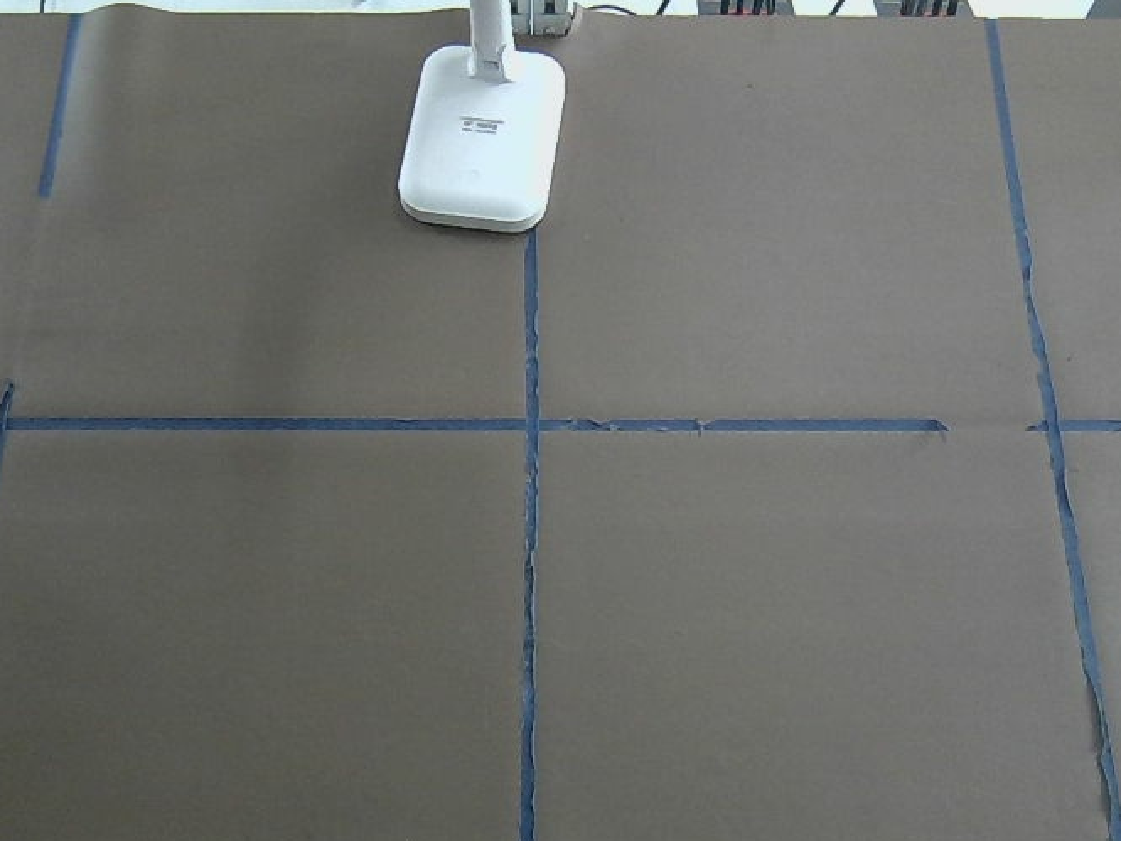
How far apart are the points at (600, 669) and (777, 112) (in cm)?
52.0
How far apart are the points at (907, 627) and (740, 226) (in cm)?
35.8
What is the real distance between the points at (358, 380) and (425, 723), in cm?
27.6
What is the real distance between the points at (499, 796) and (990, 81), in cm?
74.1
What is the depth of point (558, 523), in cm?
86.7
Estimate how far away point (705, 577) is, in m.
0.856
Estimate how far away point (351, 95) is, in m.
1.012
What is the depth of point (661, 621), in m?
0.845
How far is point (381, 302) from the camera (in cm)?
93.5
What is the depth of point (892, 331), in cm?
93.1
